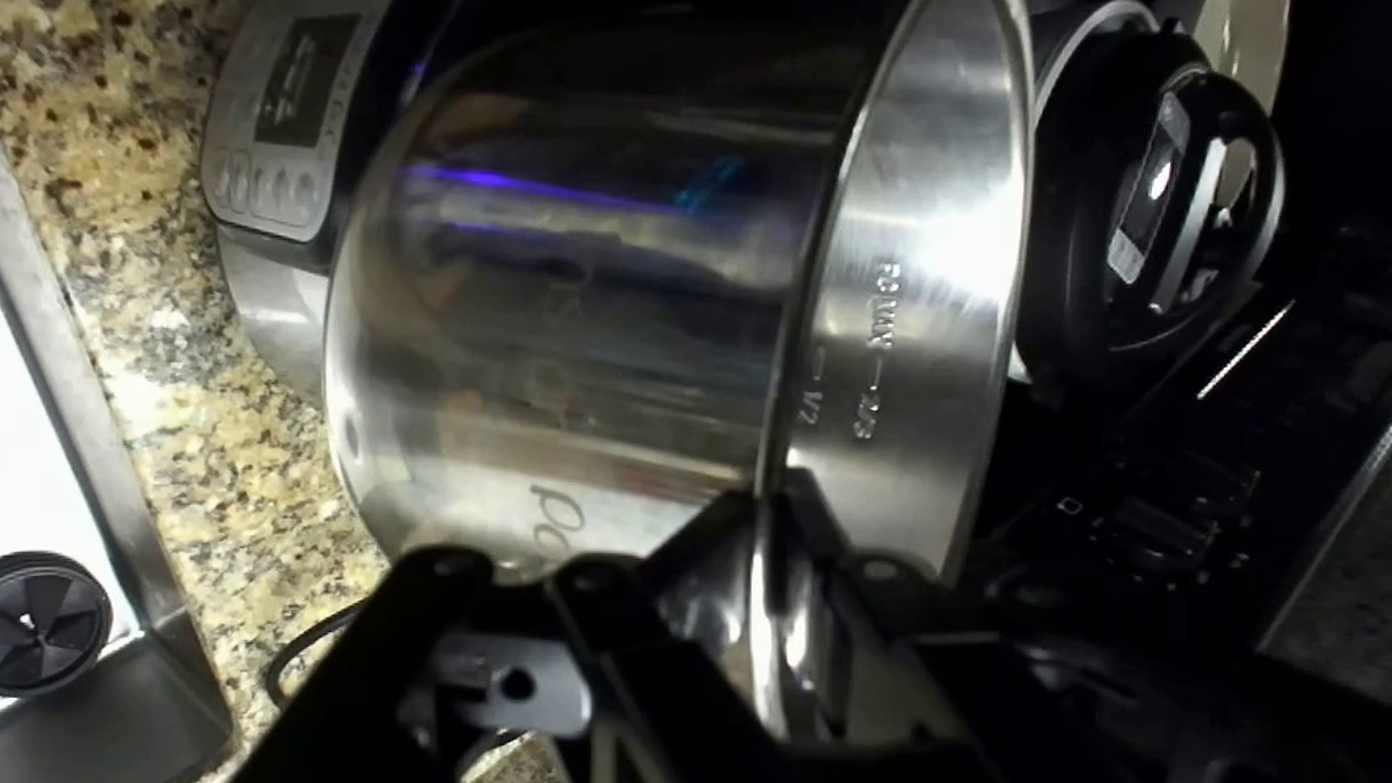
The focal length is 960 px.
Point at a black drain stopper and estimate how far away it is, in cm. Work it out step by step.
Position in the image: (29, 622)
Edges: (13, 555), (44, 692)
Span in the image = √((44 − 13)² + (692 − 555)²) = 140 px
True span ≈ 8.4 cm
Depth = focal length × true span / span in the image = 960 × 8.4 / 140 = 57.6 cm
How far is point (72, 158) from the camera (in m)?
0.388
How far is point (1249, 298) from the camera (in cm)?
87.3
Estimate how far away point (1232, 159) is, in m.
0.598
